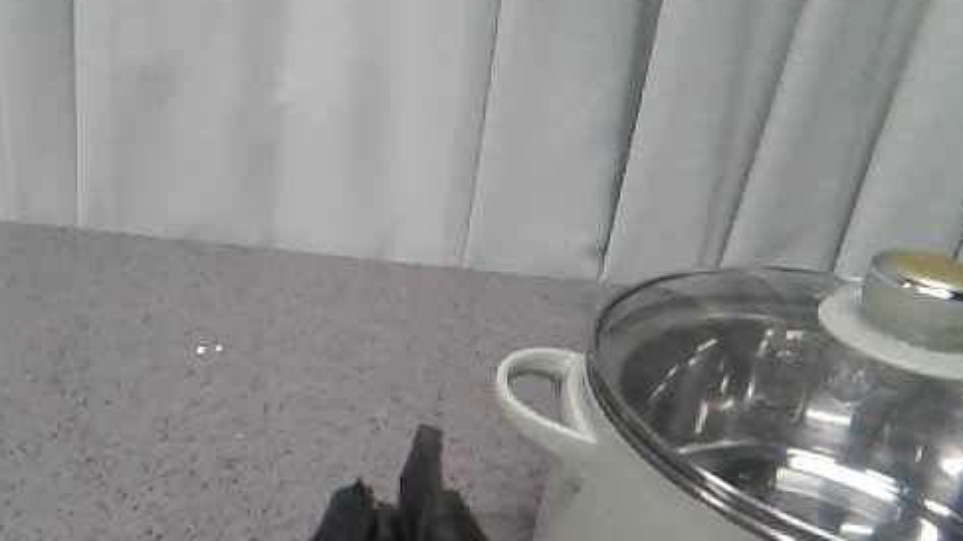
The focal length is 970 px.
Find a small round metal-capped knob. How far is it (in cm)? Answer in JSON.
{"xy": [932, 296], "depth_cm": 35.4}
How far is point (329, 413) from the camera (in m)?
0.600
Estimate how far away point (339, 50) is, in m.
0.741
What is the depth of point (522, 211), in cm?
79.1
